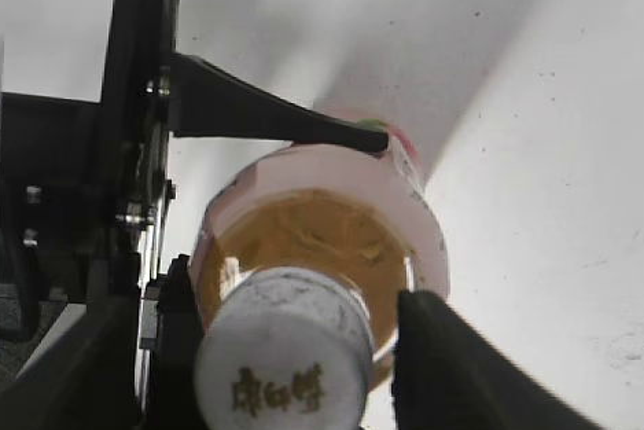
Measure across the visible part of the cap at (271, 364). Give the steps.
True size ≈ 2.8 cm
Edge pixels: (199, 350), (369, 384)
Size in the image = √((369 - 199)² + (384 - 350)²) = 173 px
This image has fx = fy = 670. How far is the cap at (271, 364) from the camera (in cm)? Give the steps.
Depth = focal length · true size / size in the image = 670 · 2.8 / 173 = 10.8 cm
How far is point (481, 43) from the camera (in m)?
0.294
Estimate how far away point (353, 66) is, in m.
0.308
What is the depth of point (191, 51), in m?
0.323
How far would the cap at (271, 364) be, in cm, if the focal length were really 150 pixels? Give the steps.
Depth = focal length · true size / size in the image = 150 · 2.8 / 173 = 2.4 cm
